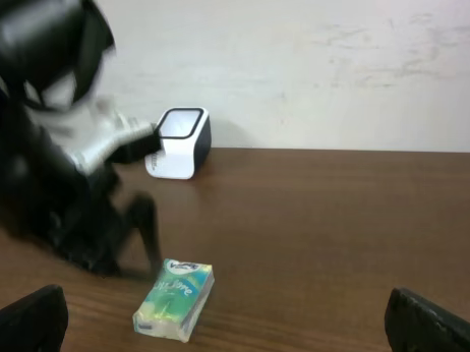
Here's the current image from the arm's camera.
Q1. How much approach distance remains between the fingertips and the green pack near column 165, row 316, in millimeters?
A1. 132

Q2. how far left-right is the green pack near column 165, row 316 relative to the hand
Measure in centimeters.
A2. left 5.1

